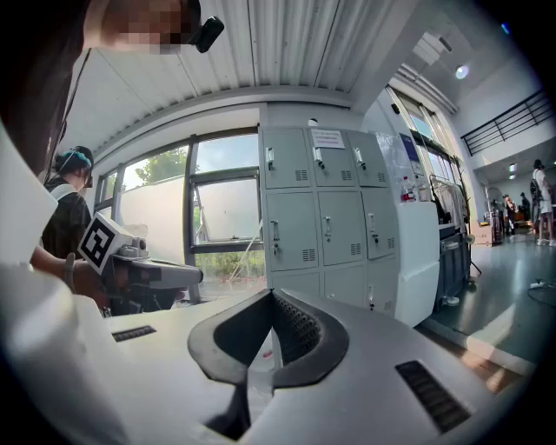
Is it the case that the point at 194,246 is closer to the camera than the point at 386,290? Answer in JSON.
Answer: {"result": false}
If I'm looking through this camera, how far away is the point at 228,163, in metres? Answer in JSON.
Answer: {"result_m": 1.50}
Identify the one closer to the camera: the point at 283,135 or the point at 174,259. Answer in JSON.
Answer: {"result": "point at 283,135"}
How far does the point at 210,158 lie from the point of view of this shot, in metres? Answer in JSON.
Answer: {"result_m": 1.50}
